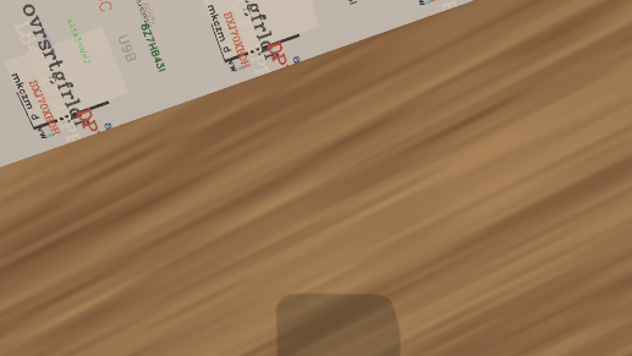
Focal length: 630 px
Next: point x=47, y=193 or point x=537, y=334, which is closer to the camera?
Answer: Point x=47, y=193.
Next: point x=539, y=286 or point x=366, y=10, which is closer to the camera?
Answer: Point x=366, y=10.
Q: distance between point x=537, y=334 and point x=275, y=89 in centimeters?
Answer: Approximately 10.7 centimeters.
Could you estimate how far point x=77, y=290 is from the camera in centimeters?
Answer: Approximately 16.6 centimeters.
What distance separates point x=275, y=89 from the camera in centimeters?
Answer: Approximately 15.9 centimeters.
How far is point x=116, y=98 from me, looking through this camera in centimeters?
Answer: Approximately 15.4 centimeters.
